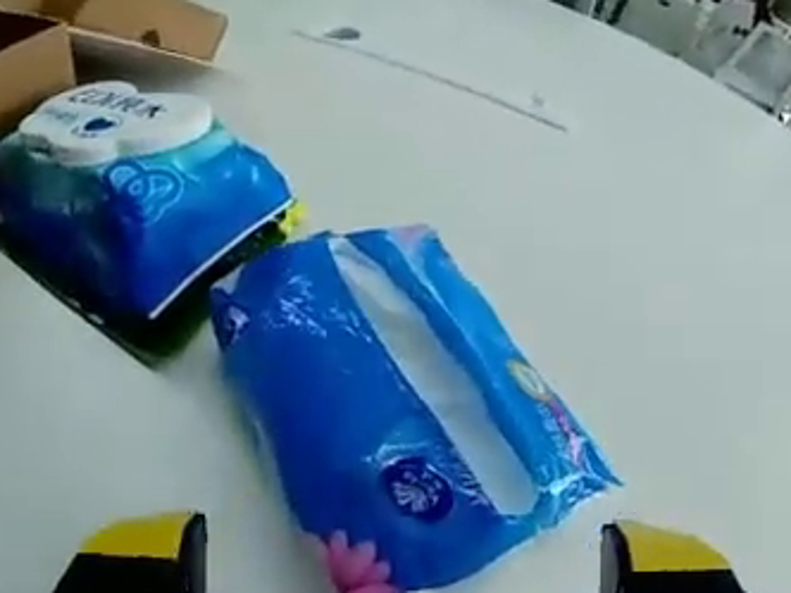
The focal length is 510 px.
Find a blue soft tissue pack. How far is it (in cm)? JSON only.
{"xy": [418, 413], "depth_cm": 13.1}
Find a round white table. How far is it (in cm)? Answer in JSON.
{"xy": [620, 225], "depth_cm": 32.5}
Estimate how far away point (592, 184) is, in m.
0.355
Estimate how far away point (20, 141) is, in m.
0.176
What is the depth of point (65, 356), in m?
0.181
